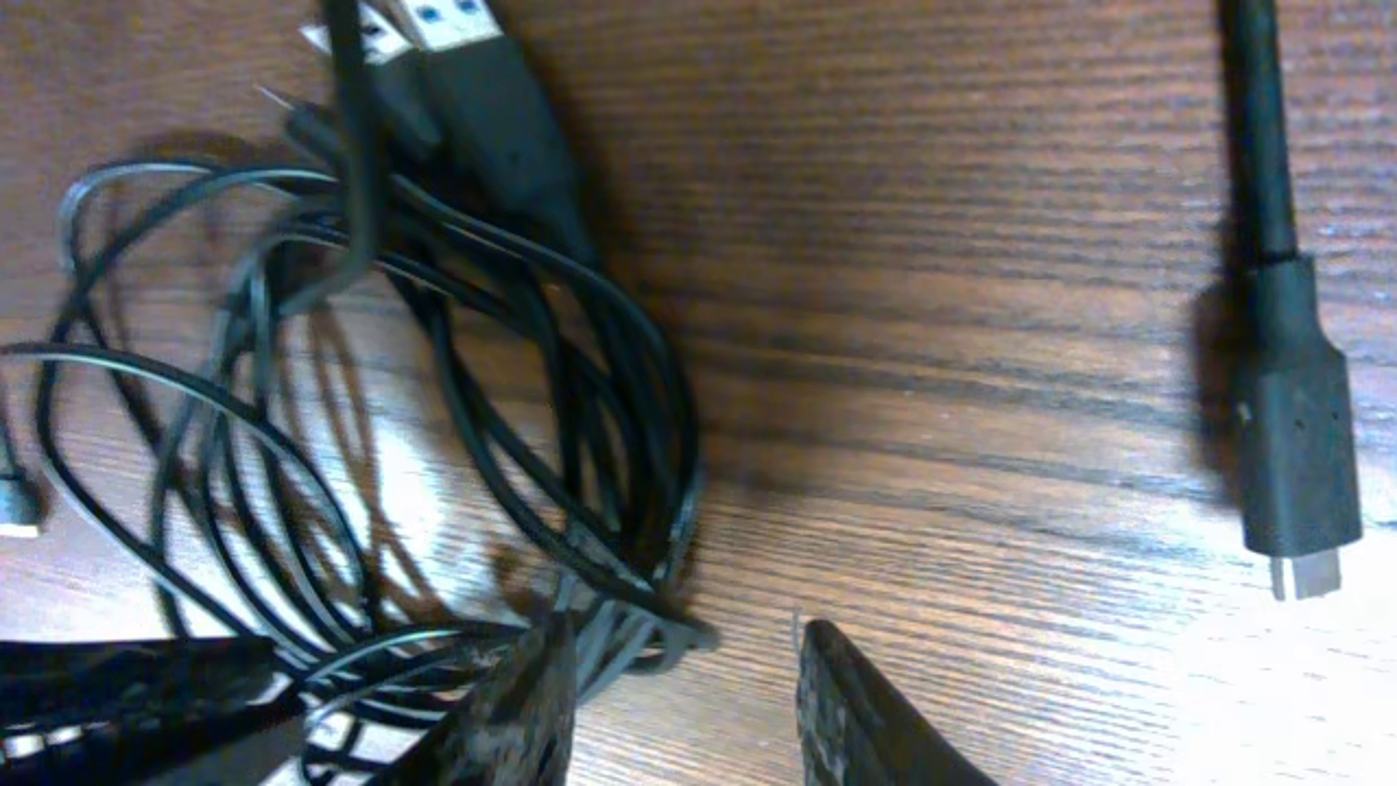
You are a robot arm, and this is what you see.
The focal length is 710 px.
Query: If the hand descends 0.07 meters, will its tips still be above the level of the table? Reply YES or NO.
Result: NO
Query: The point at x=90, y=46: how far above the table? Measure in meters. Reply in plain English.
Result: Its height is 0.000 meters.
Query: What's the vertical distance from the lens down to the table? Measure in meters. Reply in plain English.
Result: It's 0.104 meters up.
